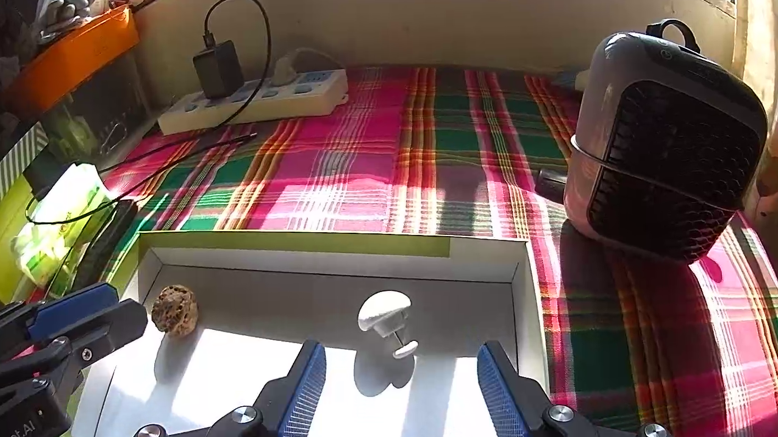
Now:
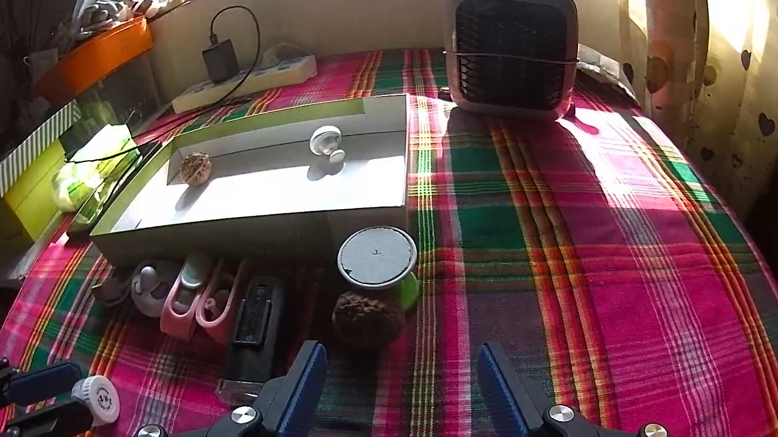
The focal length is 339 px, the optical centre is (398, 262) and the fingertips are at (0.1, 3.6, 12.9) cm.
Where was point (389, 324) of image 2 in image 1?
out of view
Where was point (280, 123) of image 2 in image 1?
[309, 249]
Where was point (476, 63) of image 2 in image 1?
[622, 181]
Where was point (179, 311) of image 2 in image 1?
out of view
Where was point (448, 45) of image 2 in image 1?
[589, 138]
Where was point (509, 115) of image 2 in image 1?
[638, 255]
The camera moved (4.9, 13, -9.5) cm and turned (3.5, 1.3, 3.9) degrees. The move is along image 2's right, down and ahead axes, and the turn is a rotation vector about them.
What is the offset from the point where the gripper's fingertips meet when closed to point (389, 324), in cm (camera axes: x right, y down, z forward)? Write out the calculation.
Same point in image 1: out of view, so can't triangulate
Depth ≈ 13.5 cm
Right of the camera = (x − centre x) × depth ÷ focal length = (389 − 398) × 13.5 ÷ 339 = -0.4 cm
Down from the camera = (y − centre y) × depth ÷ focal length = (324 − 262) × 13.5 ÷ 339 = 2.5 cm
From the fingertips = (right, down, depth) − fingertips = (-0.4, 2.5, 13.5) − (0.1, 3.6, 12.9) = (-0.5, -1.1, 0.6) cm
Would closing now pinch that exact spot? maybe
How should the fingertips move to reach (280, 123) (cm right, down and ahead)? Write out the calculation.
Same point in image 1: (309, 249)
Lens distortion: too large to triangulate
Depth ≈ 26.9 cm
Right of the camera ≈ -10.4 cm
Down from the camera ≈ -12.4 cm
From the fingertips = (right, down, depth) − fingertips = (-10.4, -12.4, 26.9) − (0.1, 3.6, 12.9) = (-10.5, -16.0, 14.0) cm
Would closing now pinch that exact spot? no
